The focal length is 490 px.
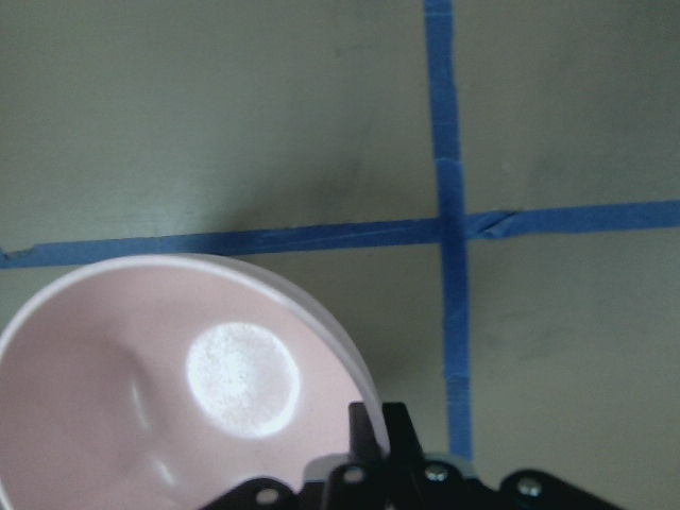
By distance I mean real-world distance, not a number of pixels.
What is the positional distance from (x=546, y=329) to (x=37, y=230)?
0.216 metres

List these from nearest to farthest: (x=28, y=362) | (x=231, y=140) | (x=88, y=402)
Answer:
(x=28, y=362) → (x=88, y=402) → (x=231, y=140)

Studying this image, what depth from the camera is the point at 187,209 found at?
0.660 feet

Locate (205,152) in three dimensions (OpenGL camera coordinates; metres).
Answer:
(-0.054, 0.041, -0.195)

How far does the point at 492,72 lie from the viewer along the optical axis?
0.178 m

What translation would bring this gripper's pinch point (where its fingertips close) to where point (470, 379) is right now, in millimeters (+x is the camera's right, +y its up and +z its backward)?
(41, 7, -44)

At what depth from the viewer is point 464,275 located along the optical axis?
195mm

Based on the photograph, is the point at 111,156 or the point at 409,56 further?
the point at 111,156

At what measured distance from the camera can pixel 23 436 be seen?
0.149m

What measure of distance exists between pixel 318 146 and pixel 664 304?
0.146 metres

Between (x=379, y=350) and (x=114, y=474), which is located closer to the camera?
(x=114, y=474)

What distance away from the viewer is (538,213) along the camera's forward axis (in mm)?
187

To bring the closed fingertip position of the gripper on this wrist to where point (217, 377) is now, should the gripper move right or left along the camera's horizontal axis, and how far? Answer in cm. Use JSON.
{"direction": "left", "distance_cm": 6.1}

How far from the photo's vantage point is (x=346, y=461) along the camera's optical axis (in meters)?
0.120

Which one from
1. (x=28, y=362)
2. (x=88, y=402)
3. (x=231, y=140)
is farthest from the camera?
(x=231, y=140)

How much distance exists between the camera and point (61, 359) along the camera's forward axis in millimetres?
159

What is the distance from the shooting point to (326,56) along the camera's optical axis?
18.2 centimetres

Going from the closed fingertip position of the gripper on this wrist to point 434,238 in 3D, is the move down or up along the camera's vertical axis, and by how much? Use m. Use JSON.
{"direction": "up", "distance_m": 0.065}

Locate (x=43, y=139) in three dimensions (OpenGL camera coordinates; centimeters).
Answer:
(-12.2, 4.8, -20.1)

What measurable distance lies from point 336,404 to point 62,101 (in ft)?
0.526

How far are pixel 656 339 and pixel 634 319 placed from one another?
0.47 inches

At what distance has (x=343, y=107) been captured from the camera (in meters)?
0.186

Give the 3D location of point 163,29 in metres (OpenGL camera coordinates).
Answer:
(-0.068, 0.086, -0.186)

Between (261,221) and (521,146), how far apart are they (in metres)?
0.103

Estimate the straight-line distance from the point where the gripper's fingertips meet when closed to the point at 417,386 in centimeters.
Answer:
5.1

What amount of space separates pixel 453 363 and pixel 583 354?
0.051 metres
